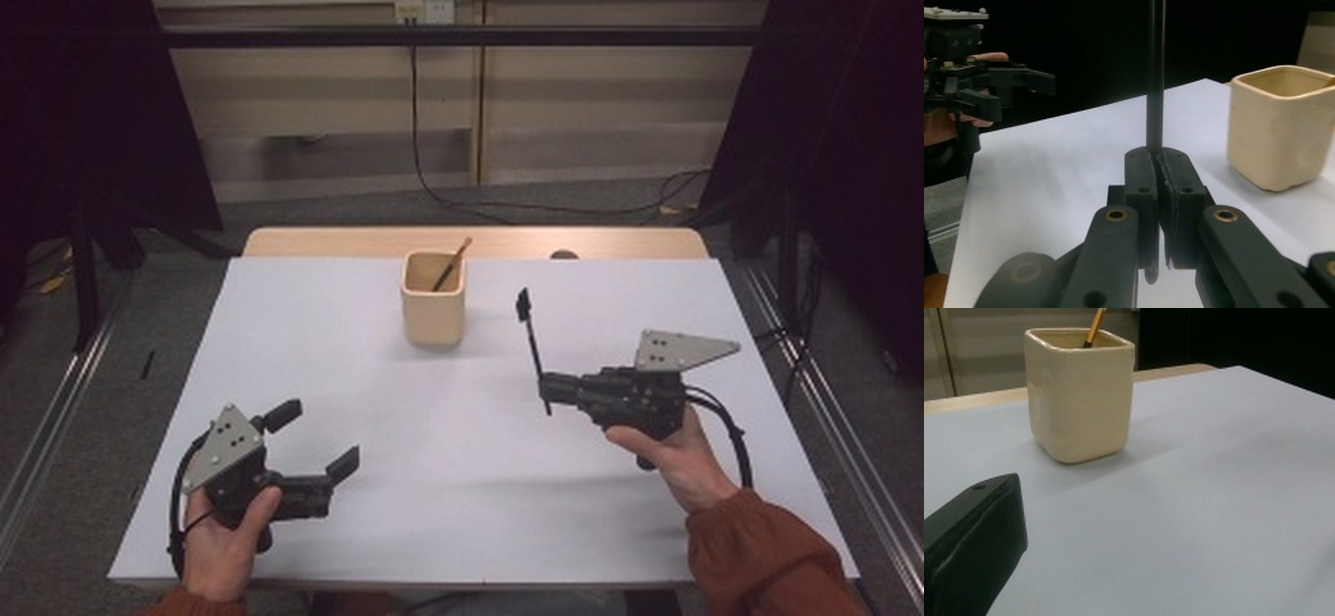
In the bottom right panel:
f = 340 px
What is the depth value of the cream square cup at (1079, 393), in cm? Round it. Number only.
28
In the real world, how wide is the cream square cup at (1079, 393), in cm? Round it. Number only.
9
